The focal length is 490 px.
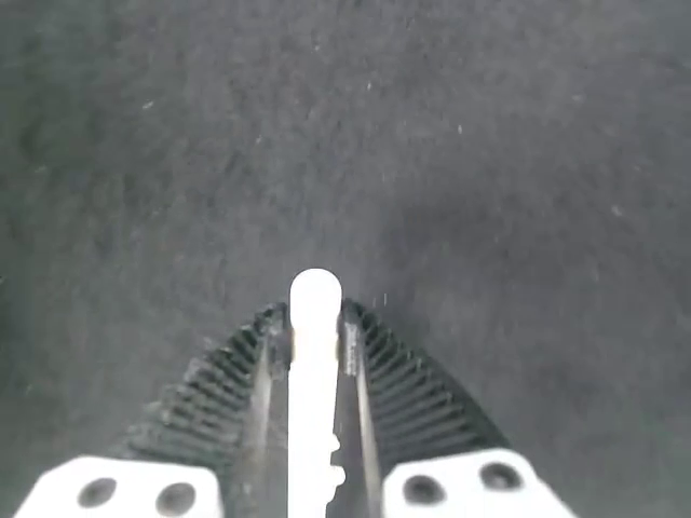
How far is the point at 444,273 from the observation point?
0.157 meters

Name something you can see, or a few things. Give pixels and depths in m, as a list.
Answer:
- white round-tipped stick (315, 366): 0.131 m

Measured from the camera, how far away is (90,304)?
164 mm

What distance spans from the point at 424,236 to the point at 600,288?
6.0cm

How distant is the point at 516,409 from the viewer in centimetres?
17.8

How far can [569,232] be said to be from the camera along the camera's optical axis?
0.151 metres

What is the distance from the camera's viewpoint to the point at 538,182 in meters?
0.145

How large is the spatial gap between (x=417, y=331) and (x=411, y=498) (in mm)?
93

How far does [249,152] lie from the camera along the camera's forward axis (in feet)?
0.470

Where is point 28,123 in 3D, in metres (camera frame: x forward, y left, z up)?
(0.141, 0.089, 0.037)

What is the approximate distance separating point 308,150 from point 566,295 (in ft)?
0.312

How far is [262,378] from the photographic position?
0.354 feet

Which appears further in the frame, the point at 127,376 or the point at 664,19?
the point at 127,376

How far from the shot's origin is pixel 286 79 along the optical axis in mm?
135

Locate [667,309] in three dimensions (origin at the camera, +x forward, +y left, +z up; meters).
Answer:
(0.161, -0.107, -0.018)

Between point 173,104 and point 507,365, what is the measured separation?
13.7cm
